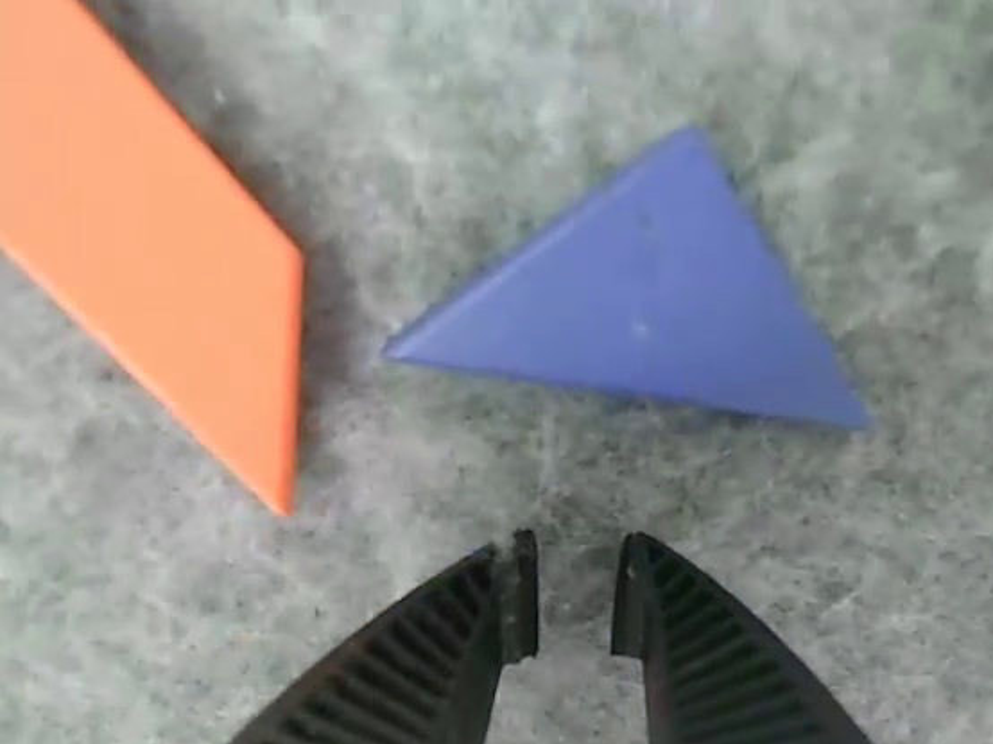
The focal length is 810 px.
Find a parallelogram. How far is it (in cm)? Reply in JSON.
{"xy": [164, 269], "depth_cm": 9.8}
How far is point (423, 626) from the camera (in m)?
0.103
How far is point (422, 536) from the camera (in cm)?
12.1
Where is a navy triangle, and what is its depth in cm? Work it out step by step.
Location: (655, 298)
Opposite edges: (624, 394), (662, 140)
Span in pixels = √((662 - 624)² + (394 - 140)²) = 257 px
True span ≈ 3.1 cm
Distance = focal length · true span / span in pixels = 810 · 3.1 / 257 = 9.8 cm
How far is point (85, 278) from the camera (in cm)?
9.7
